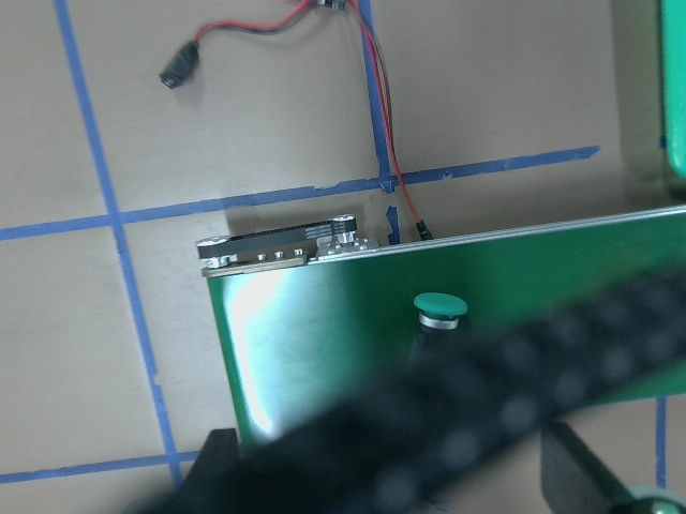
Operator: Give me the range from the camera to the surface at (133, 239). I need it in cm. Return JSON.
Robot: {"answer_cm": 43.7}
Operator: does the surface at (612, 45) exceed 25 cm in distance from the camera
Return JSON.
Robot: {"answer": true}
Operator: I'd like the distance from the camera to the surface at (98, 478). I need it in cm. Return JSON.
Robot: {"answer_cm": 48.7}
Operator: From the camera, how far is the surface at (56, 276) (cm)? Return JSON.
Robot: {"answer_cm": 44.3}
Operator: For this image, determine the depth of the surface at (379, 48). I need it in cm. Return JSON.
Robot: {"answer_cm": 40.6}
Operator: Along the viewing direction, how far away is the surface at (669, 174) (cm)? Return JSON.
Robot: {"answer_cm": 43.1}
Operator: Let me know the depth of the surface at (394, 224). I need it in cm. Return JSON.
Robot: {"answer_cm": 43.7}
